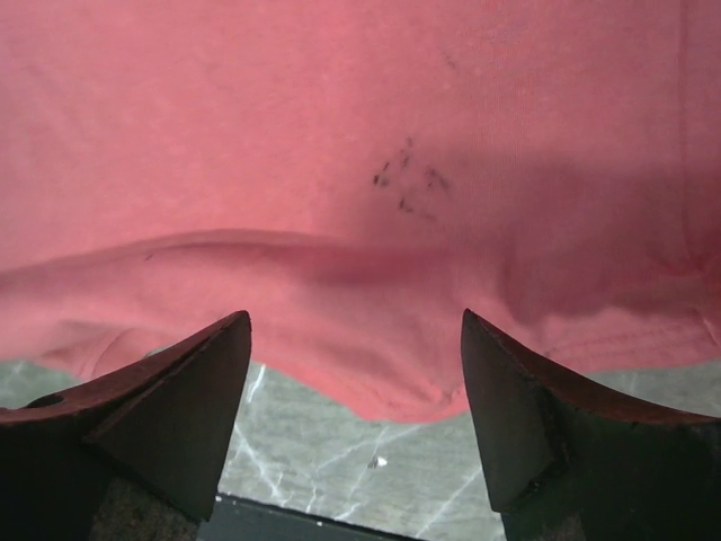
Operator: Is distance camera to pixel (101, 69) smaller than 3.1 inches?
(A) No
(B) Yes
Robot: (A) No
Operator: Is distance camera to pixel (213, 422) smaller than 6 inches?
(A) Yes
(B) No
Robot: (A) Yes
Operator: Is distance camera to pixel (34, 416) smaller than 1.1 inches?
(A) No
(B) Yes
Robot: (A) No
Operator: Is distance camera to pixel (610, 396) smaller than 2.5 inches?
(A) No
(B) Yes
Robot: (A) No
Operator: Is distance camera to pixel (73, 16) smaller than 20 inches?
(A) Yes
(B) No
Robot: (A) Yes
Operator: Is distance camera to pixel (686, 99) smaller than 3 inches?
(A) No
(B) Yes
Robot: (A) No
